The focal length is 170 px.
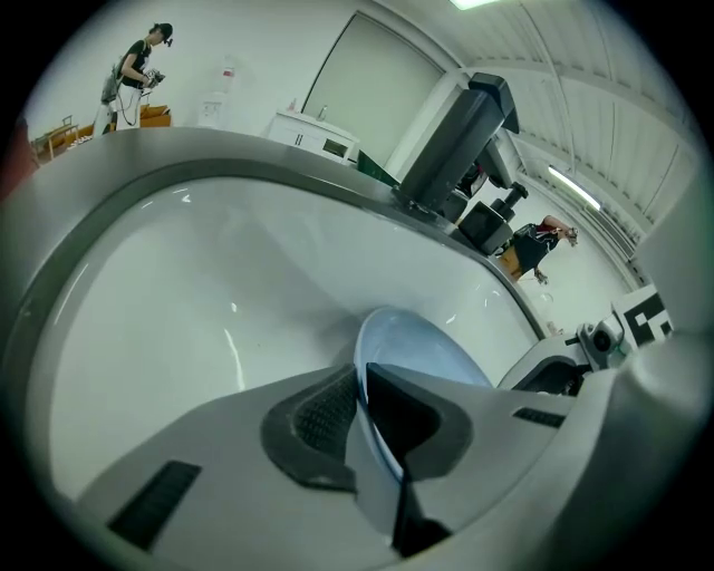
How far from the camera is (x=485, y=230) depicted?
0.238m

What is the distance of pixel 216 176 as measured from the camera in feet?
0.246

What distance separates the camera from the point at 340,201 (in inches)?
4.84

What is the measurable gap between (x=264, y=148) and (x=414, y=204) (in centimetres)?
15.3

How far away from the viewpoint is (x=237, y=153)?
0.272ft

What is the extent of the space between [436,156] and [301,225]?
0.150m

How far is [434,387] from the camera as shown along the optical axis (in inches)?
2.74

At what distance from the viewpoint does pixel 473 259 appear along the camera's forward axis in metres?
0.239

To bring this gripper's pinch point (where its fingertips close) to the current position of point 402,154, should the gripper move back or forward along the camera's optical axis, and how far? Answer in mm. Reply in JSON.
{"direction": "forward", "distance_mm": 2146}

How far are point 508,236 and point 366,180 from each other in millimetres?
266

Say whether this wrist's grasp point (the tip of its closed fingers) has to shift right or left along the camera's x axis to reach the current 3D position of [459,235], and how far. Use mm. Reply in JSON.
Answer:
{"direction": "right", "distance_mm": 144}

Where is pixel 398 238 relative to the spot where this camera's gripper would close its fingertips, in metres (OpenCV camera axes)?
(0.033, -0.100, 0.055)

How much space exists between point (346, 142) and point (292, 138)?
0.620 meters

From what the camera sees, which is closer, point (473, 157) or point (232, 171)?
point (232, 171)

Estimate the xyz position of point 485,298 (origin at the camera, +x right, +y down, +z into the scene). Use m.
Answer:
(0.213, 0.023, 0.243)

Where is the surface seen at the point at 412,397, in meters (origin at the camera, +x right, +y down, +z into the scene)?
(0.025, 0.052, 0.067)

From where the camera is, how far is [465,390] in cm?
6.2

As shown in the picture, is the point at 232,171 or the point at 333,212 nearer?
the point at 232,171

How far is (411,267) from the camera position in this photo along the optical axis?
188mm

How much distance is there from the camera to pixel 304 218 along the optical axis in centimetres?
12.0

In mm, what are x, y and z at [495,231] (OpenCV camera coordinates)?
(227, -88, 226)

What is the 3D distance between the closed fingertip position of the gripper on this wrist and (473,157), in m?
0.222

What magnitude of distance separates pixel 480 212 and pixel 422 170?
17.8cm

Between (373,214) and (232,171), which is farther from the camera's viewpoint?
(373,214)

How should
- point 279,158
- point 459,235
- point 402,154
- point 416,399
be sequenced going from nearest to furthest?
1. point 416,399
2. point 279,158
3. point 459,235
4. point 402,154

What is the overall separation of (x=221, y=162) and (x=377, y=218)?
0.123 m

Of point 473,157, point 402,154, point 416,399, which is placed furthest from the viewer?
point 402,154
